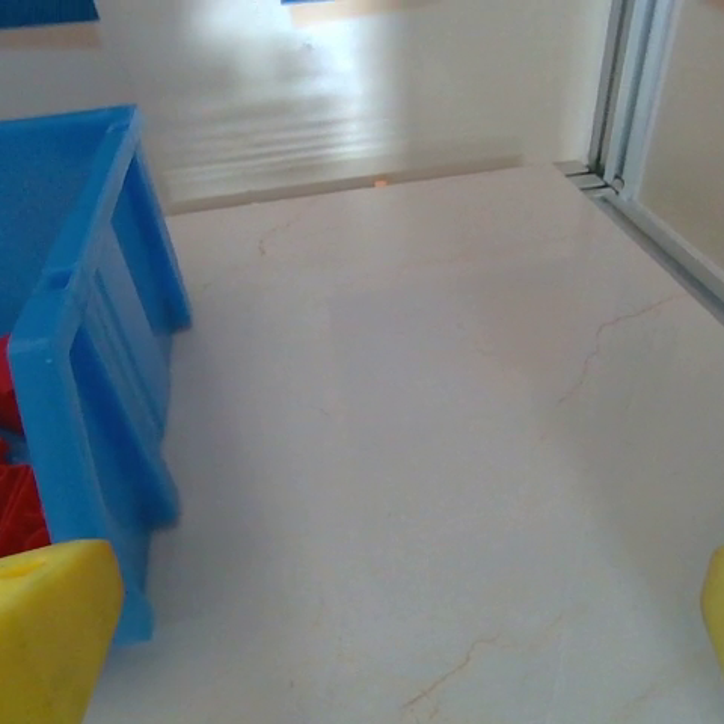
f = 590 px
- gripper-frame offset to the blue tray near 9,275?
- It's 215 millimeters left, 27 millimeters down and 231 millimeters forward.
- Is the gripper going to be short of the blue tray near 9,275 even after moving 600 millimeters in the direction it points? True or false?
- False
